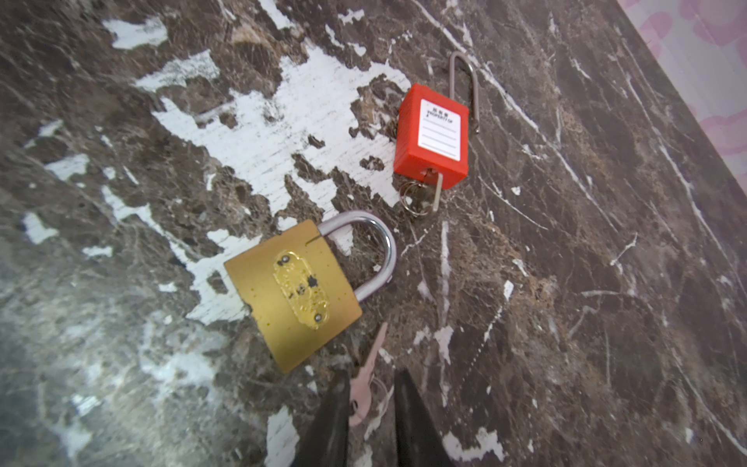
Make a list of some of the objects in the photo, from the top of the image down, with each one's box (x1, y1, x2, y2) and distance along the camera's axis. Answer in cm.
1. red padlock: [394, 51, 479, 212], 14.2 cm
2. gold padlock: [225, 211, 396, 373], 10.5 cm

